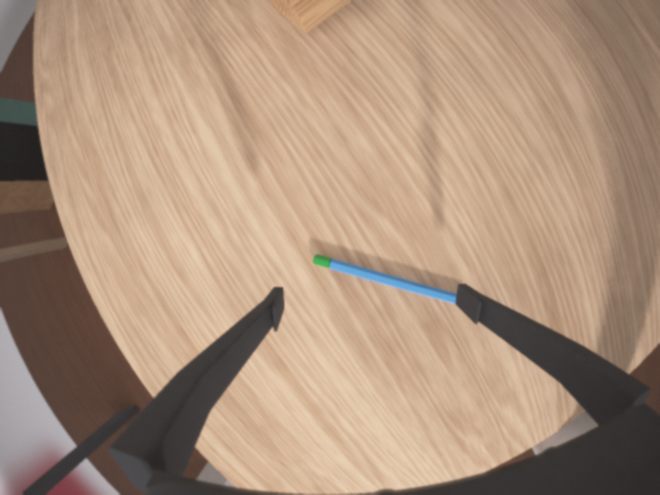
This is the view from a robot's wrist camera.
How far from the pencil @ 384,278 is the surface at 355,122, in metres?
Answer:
0.104m
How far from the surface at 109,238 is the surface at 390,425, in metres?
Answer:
0.309m
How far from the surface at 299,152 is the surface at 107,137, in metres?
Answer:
0.203m
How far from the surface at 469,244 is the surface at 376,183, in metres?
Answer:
0.075m
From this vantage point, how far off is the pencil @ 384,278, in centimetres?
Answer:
18.3cm
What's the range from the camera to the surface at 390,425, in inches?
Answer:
8.2in
